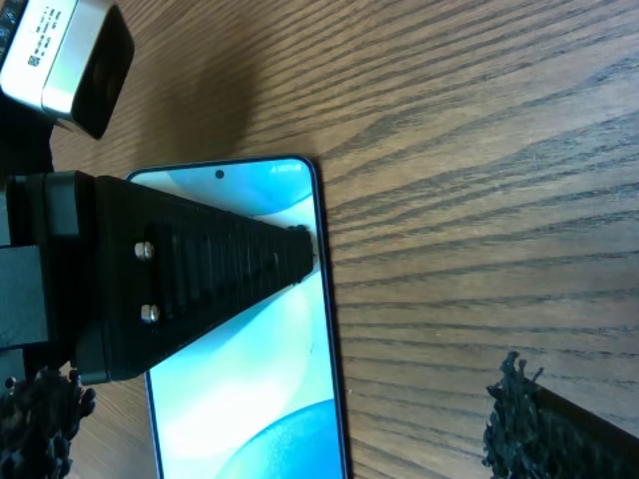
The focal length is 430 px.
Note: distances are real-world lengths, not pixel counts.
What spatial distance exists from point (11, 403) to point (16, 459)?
0.035 feet

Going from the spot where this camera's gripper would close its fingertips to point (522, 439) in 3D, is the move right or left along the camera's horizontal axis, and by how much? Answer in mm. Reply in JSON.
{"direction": "right", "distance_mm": 47}

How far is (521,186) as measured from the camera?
0.130 m

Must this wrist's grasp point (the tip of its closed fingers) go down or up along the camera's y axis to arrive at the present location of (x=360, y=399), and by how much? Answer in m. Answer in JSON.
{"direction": "down", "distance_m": 0.031}

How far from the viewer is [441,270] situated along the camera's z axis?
0.149 metres

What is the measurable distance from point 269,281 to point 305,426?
0.065 metres

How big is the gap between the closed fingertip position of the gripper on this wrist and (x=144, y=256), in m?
0.075

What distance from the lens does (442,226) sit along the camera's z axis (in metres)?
0.147

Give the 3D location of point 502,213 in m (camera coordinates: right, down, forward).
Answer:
(0.055, -0.008, 0.134)

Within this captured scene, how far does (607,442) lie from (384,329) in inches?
4.01

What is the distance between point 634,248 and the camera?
115 mm

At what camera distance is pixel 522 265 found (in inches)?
5.22

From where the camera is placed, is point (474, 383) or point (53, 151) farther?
point (53, 151)

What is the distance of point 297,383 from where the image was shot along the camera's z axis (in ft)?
0.584

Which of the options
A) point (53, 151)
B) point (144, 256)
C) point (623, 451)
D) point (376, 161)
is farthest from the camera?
point (53, 151)

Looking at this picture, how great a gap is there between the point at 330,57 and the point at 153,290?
0.361ft

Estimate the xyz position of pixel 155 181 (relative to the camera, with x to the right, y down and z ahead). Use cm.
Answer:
(-6.3, -2.2, 16.1)

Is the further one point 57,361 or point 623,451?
point 57,361

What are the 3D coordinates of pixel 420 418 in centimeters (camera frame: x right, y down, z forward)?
(3.7, 6.6, 16.1)

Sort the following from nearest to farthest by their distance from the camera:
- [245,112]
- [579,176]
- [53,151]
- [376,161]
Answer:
[579,176] → [376,161] → [245,112] → [53,151]

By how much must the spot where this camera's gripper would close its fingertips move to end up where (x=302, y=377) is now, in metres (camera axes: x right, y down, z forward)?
(0.000, 0.022, 0.083)

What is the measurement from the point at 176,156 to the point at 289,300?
12.4cm

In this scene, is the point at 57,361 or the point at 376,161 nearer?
the point at 57,361

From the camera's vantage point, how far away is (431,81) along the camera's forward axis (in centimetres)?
14.4

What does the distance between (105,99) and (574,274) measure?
16.5 cm

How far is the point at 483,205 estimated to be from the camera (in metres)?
0.138

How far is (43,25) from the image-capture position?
5.09 inches
